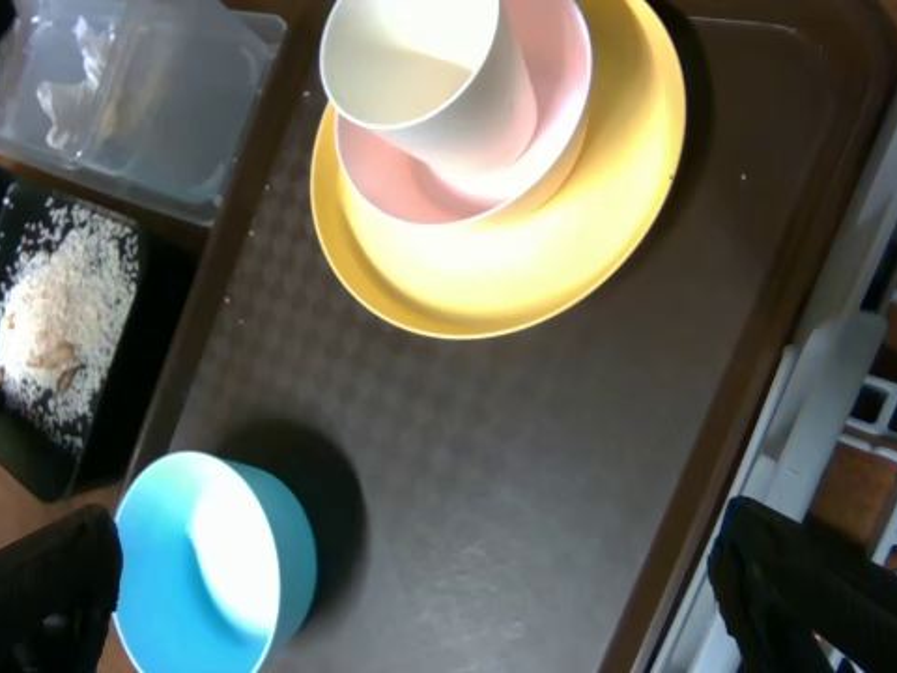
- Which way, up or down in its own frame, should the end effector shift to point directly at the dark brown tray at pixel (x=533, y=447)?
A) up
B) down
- B) down
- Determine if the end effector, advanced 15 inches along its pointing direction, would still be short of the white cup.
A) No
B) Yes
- A) No
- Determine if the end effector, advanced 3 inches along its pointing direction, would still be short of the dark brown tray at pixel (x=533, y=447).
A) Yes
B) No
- A) Yes
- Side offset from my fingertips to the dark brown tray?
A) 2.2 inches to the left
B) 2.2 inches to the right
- B) 2.2 inches to the right
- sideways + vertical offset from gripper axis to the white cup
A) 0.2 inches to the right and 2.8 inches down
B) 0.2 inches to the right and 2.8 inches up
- B) 0.2 inches to the right and 2.8 inches up
